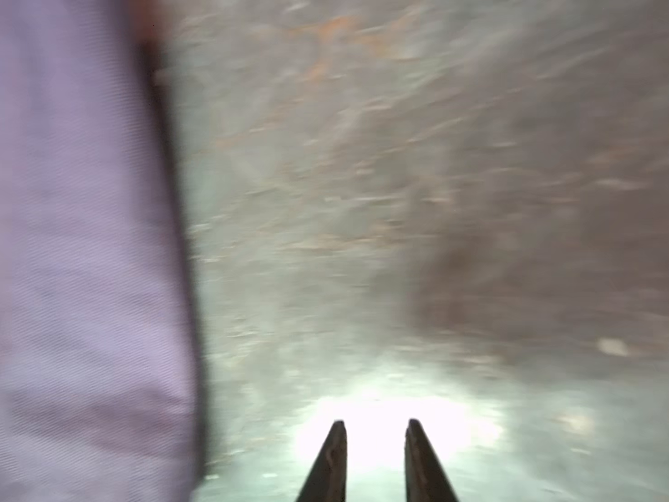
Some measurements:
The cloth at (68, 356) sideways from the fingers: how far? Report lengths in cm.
left by 16.6 centimeters
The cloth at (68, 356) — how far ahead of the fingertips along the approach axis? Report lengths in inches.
2.8 inches
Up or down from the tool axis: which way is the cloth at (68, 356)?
down
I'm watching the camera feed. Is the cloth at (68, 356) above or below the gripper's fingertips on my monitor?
above
